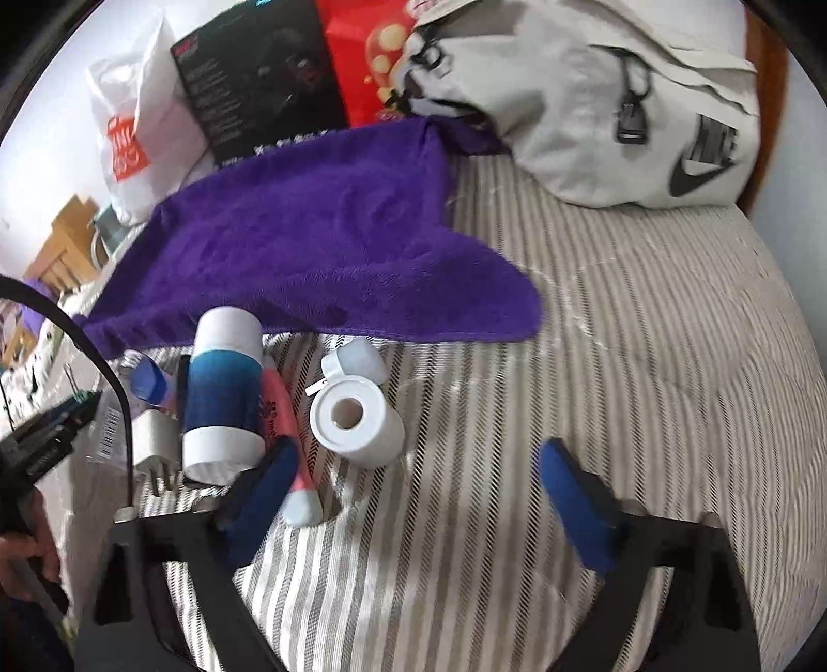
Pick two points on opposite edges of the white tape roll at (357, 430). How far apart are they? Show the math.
True size ≈ 2.6 cm
Opposite edges: (325, 446), (386, 401)
Size in pixels = √((386 - 325)² + (446 - 401)²) = 76 px
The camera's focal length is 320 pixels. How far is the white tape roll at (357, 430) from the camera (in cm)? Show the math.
Distance from the camera = focal length × true size / size in pixels = 320 × 2.6 / 76 = 10.9 cm
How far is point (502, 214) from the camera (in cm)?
19.8
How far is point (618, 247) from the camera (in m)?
0.172
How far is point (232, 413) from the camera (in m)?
0.104
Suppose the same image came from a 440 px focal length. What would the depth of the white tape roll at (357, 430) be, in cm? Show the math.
Distance from the camera = focal length × true size / size in pixels = 440 × 2.6 / 76 = 15.1 cm
